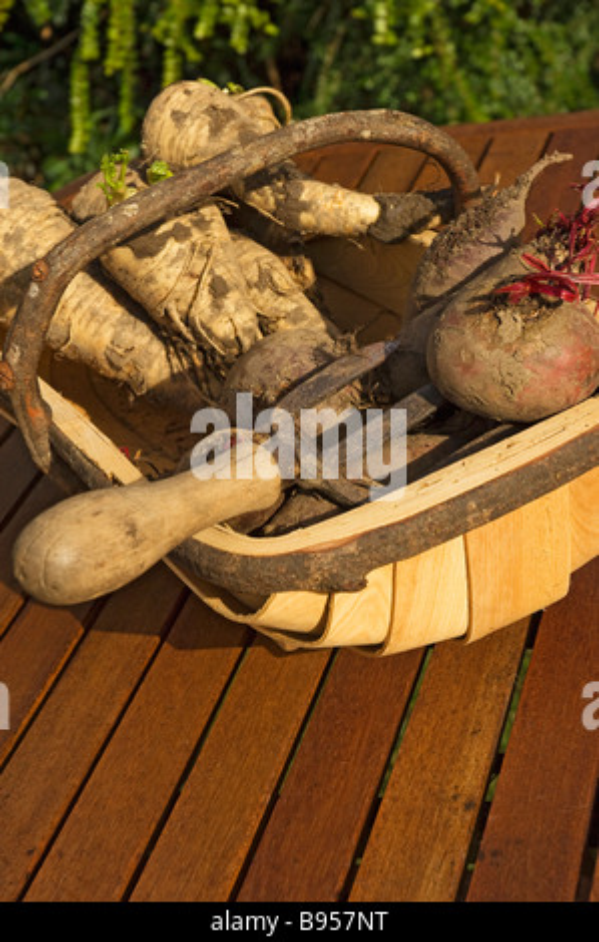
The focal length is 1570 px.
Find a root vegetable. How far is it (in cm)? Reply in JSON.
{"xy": [275, 189], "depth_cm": 91.0}
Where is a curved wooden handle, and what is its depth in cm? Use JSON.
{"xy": [127, 532], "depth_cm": 67.9}
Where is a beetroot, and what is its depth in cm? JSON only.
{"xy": [475, 239], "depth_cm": 82.9}
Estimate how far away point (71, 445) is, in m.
0.773
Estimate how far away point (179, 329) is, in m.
0.902
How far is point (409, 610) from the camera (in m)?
0.733
